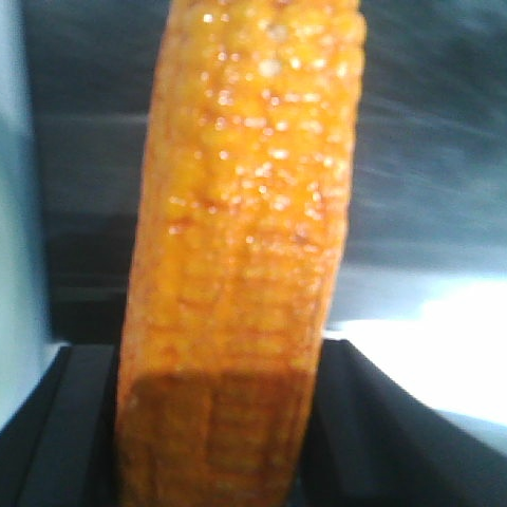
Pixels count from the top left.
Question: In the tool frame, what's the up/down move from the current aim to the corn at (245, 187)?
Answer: 52 mm up

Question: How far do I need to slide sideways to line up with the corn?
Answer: 5 mm to the right

